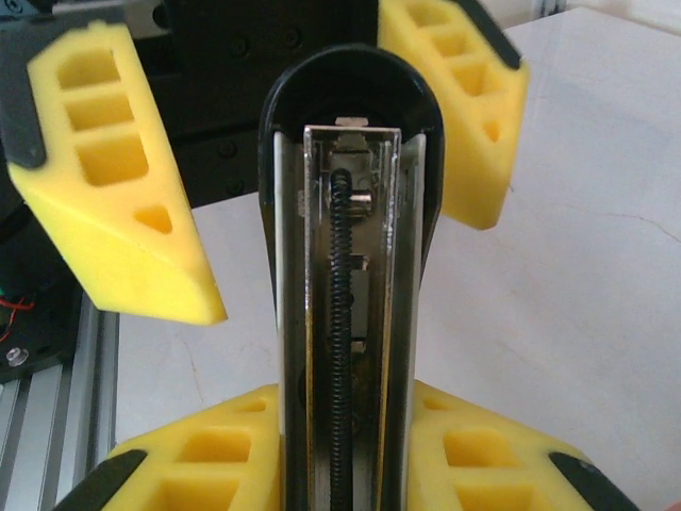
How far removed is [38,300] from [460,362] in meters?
0.334

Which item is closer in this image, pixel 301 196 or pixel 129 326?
pixel 301 196

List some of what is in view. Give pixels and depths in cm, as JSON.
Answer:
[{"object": "stapler", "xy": [341, 320], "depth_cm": 6.3}]

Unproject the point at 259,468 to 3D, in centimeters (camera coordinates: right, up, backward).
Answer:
(-1.1, -3.1, -6.0)

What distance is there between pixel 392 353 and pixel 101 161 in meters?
0.060

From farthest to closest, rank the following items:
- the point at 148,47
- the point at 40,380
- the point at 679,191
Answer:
the point at 679,191 > the point at 40,380 > the point at 148,47

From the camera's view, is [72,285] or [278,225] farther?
[72,285]

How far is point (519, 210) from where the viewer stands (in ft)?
1.142

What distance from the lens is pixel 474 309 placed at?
0.941 feet

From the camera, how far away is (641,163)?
0.368 m

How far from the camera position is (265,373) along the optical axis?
0.276 meters

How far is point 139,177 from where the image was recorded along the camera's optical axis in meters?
0.077

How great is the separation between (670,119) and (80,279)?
1.702 ft

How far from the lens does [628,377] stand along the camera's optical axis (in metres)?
0.239

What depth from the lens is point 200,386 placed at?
27.6 centimetres

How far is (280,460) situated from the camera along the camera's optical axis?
0.216 feet

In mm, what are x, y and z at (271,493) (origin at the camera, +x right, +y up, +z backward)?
(-9, -34, -59)

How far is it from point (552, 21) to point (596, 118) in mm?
298
